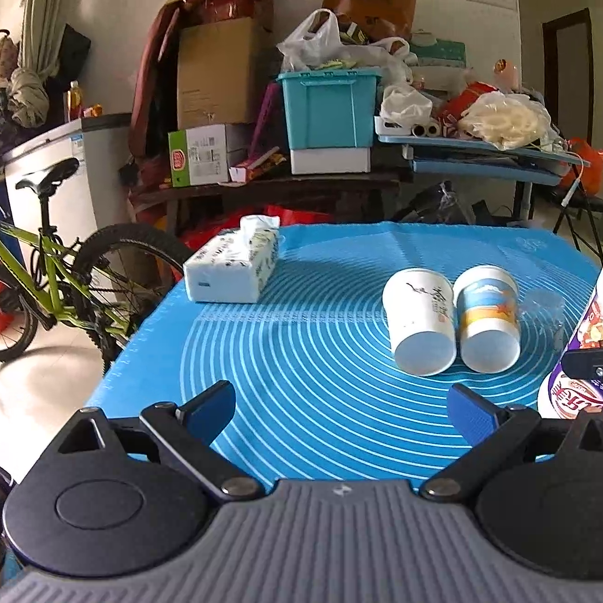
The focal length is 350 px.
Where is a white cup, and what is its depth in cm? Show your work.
Pixel: (418, 296)
Edge pixels: (416, 268), (422, 376)
Size in the image = √((422 − 416)² + (376 − 268)²) = 108 px
Actual size ≈ 9.2 cm
Depth = focal length × actual size / size in the image = 350 × 9.2 / 108 = 29.8 cm
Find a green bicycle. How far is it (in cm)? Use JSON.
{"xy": [101, 285], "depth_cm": 73.3}
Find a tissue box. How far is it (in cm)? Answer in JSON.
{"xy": [220, 275], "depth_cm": 36.2}
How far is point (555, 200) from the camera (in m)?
1.154
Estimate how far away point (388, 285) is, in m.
0.307
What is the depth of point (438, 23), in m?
1.093
